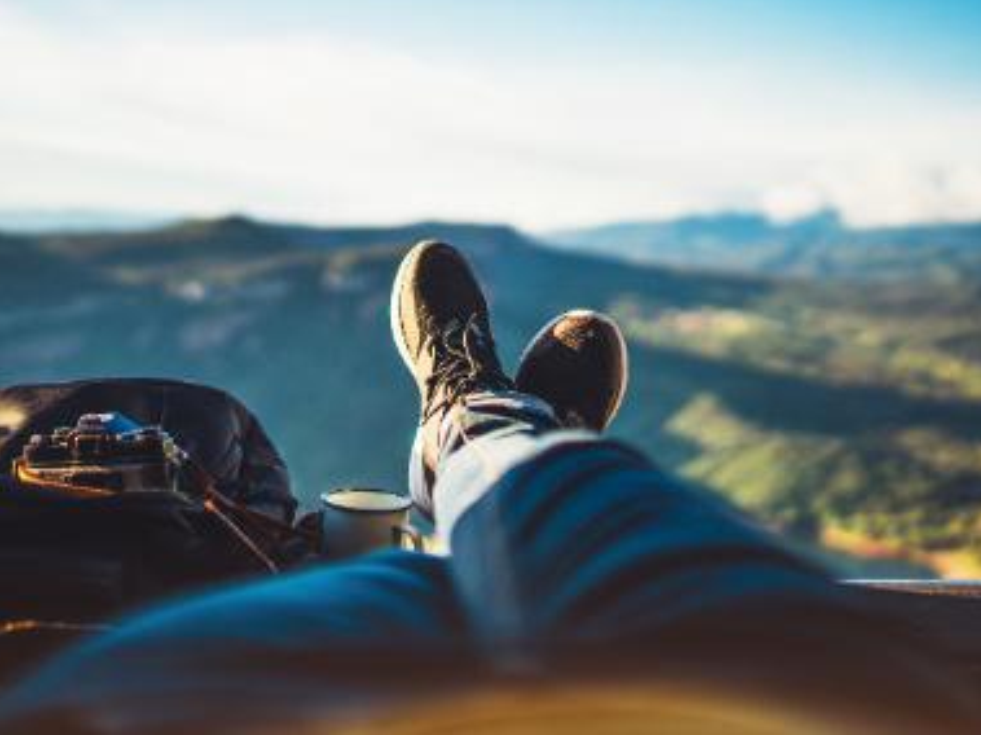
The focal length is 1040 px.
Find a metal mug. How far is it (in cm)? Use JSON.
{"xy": [366, 524], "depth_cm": 101.2}
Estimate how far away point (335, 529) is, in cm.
101.6
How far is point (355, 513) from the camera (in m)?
1.011
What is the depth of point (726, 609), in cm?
60.0
